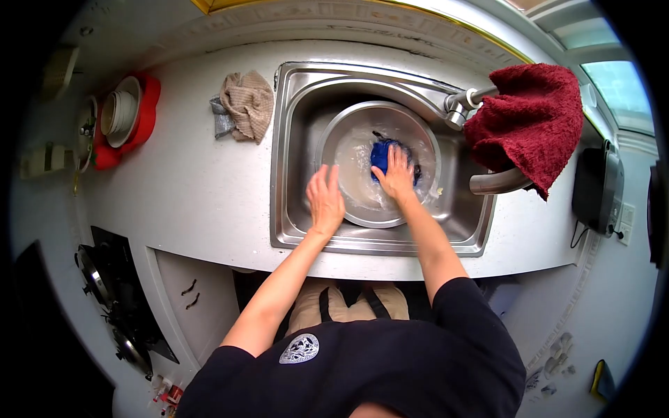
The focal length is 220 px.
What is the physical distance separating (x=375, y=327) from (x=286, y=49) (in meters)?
0.576

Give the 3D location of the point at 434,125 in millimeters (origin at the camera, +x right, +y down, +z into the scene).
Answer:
(273, -247, 525)

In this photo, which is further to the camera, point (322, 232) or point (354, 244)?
point (354, 244)

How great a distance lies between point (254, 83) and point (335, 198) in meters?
0.322

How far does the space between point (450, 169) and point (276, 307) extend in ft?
2.053

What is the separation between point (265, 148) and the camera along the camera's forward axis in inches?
17.20

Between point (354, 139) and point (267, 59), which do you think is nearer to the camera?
point (267, 59)

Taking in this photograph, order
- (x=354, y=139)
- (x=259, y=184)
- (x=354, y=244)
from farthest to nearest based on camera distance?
(x=354, y=139)
(x=354, y=244)
(x=259, y=184)

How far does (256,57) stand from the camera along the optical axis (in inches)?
14.83

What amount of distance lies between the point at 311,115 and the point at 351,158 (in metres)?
0.170

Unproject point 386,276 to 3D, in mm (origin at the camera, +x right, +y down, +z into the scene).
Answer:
(122, 160, 517)

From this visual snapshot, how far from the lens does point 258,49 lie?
1.211 feet

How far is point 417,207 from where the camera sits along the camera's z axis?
0.464 metres

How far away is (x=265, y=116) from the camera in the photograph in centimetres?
41.0

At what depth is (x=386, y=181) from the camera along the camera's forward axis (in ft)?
1.862

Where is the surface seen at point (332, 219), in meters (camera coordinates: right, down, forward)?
(-0.012, 0.015, 0.462)

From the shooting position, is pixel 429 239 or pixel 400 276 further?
pixel 400 276

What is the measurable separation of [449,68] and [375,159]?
336mm

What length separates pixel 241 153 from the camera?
17.19 inches

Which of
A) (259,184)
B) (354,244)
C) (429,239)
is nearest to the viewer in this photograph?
(429,239)

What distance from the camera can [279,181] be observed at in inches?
18.15

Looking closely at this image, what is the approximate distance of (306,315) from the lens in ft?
1.734

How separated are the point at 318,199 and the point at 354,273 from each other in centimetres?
20.2
